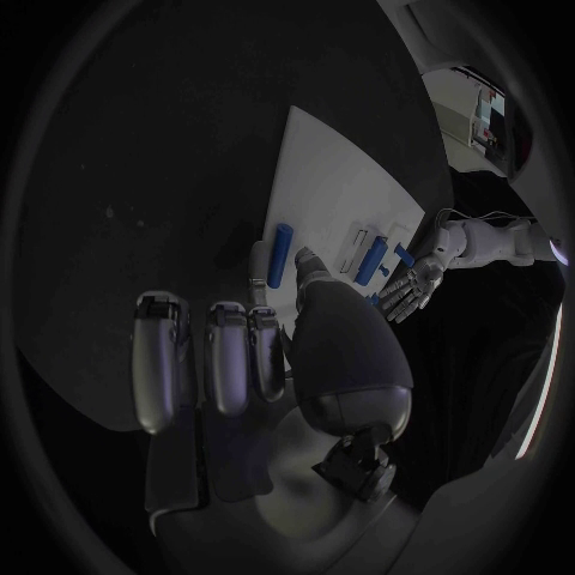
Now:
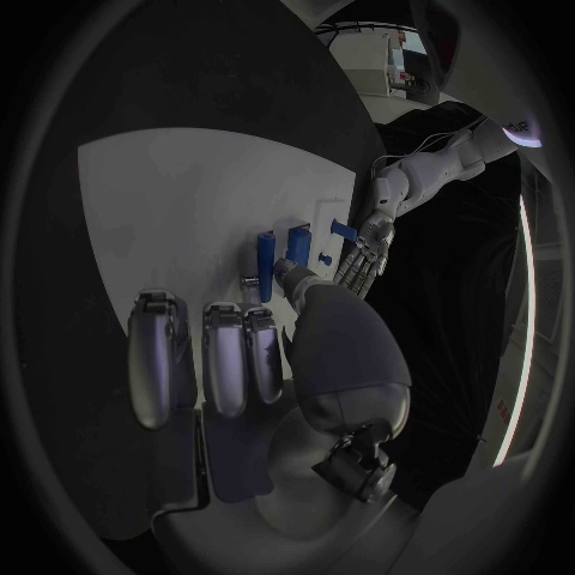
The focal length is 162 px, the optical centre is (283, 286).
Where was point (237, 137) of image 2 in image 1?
[368, 156]
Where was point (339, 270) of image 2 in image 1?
[387, 287]
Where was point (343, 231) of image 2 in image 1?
[403, 255]
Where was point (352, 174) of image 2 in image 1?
[422, 212]
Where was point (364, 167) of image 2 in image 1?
[433, 210]
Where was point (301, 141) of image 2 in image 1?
[398, 174]
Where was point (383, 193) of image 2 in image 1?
[443, 242]
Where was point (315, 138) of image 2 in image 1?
[407, 175]
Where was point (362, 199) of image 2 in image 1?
[422, 236]
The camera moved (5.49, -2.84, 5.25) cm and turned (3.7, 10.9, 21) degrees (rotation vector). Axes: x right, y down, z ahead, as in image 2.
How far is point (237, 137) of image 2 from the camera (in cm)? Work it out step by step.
Same point in image 1: (368, 156)
Lens distortion: too large to triangulate
Estimated depth ≈ 10.5 cm
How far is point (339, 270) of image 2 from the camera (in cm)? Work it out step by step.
Same point in image 1: (387, 287)
Lens distortion: too large to triangulate
Estimated depth ≈ 39.2 cm
